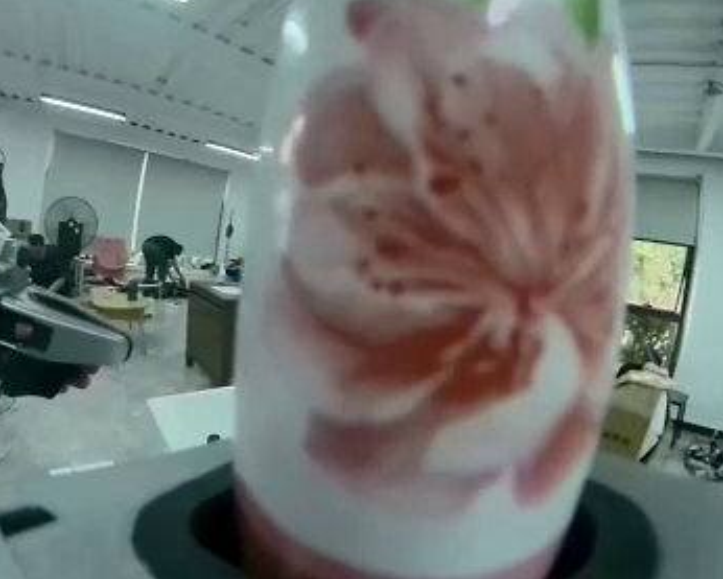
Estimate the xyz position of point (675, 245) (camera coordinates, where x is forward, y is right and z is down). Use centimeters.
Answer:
(221.3, 310.5, -42.2)

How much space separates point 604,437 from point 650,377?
20.66 inches

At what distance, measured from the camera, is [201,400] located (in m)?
1.099

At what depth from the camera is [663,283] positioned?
2.335 m

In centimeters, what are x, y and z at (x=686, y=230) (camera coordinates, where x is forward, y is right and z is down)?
(212.6, 318.7, -56.7)

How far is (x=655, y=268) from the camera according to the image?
2.390m

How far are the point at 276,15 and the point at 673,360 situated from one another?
4636 millimetres

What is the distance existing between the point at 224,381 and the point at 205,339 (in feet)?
1.206

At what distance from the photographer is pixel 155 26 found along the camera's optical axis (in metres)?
1.926

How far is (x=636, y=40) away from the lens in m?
1.194

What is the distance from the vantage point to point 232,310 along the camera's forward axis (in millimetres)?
2065

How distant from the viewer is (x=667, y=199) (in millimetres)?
2236

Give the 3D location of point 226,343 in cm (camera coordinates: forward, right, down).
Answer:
(208.2, -91.5, 36.7)

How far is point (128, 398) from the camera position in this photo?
6.107 feet

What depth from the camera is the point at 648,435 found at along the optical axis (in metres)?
1.428
